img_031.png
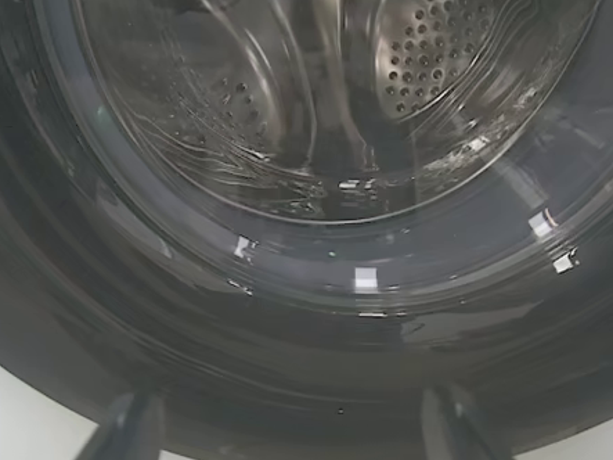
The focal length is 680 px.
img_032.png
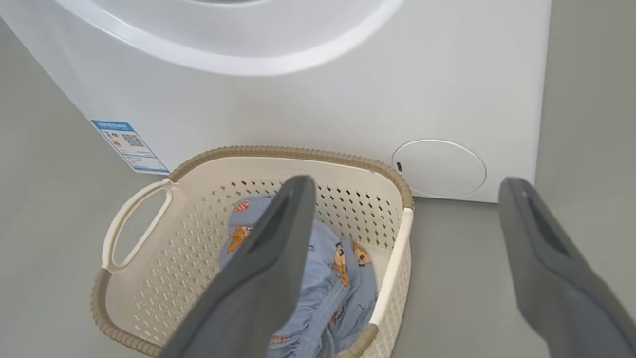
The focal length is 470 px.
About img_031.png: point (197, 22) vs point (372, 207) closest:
Point (197, 22).
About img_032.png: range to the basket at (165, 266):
20.6 inches.
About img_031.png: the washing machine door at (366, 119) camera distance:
14.2 inches.
